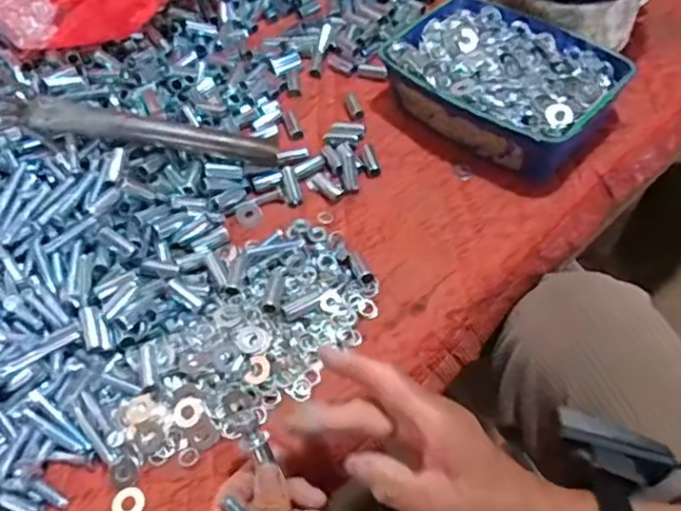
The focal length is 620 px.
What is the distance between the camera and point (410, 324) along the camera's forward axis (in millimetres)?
491

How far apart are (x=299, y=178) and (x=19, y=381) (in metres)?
0.29

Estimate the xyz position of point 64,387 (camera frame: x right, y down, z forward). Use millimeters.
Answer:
(-203, 97, 461)

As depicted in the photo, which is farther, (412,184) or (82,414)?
(412,184)

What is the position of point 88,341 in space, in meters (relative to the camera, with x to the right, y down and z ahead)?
(-0.188, 0.064, 0.467)

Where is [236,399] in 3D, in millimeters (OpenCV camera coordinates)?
(-76, 105, 459)

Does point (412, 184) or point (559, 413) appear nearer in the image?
point (559, 413)

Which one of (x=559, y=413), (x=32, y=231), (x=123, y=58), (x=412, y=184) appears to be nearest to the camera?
(x=559, y=413)

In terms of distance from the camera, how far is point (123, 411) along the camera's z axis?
45.4 centimetres

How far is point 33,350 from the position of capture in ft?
1.53

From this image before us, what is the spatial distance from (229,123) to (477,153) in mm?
242

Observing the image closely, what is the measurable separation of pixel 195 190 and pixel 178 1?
0.931 ft

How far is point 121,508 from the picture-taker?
0.42m

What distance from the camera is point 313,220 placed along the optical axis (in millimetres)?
559

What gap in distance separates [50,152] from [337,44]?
31.7 centimetres

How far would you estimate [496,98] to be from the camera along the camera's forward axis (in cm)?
55.7

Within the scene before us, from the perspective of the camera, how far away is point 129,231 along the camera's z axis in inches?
21.08

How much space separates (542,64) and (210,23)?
0.38 meters

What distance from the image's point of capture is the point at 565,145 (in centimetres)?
51.9

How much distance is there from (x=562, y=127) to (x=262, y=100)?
0.987 feet

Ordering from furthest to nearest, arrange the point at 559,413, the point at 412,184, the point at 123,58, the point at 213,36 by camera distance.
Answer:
1. the point at 213,36
2. the point at 123,58
3. the point at 412,184
4. the point at 559,413

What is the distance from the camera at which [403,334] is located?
1.602 feet
